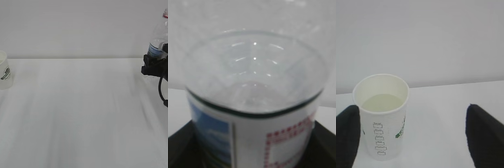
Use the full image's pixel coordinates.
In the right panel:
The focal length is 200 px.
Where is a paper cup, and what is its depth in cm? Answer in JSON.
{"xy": [382, 127], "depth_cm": 26.2}
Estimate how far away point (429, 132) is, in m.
0.365
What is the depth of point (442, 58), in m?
0.473
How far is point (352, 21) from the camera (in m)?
0.385
